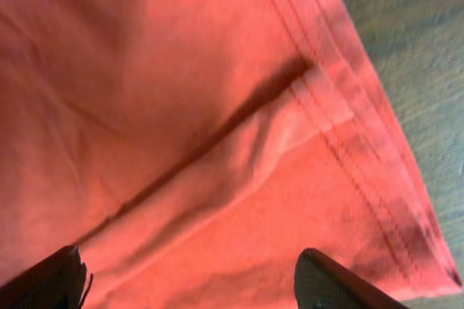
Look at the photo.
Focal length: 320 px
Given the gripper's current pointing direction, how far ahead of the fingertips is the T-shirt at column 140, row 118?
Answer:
about 10.3 cm
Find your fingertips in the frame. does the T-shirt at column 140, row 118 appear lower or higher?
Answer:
higher
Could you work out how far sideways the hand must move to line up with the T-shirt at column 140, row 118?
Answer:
left by 2.9 cm
